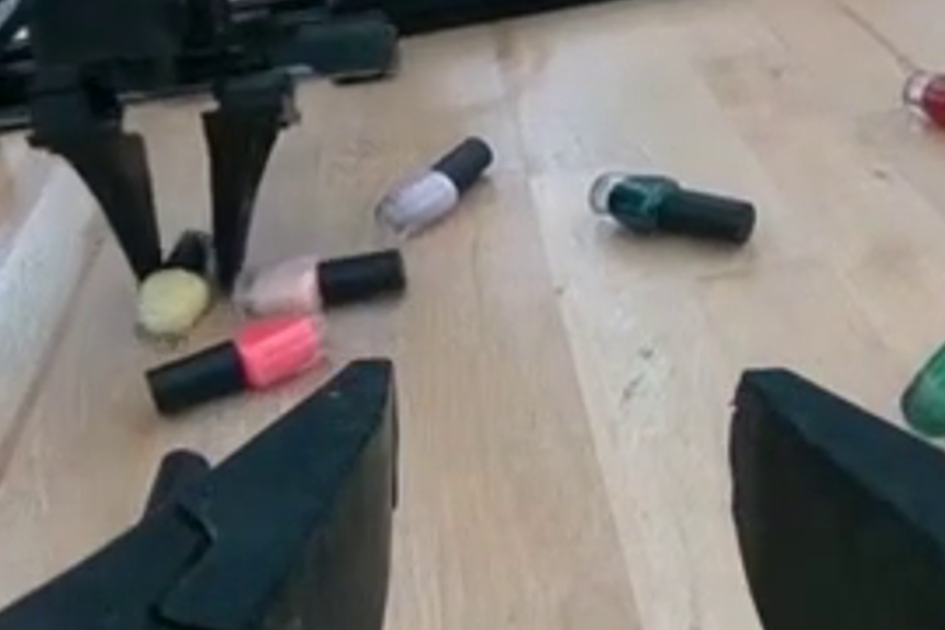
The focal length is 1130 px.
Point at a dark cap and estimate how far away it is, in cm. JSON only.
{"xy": [197, 379], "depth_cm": 37.4}
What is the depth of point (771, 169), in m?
0.458
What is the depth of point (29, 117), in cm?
40.4
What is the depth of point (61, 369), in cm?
41.4
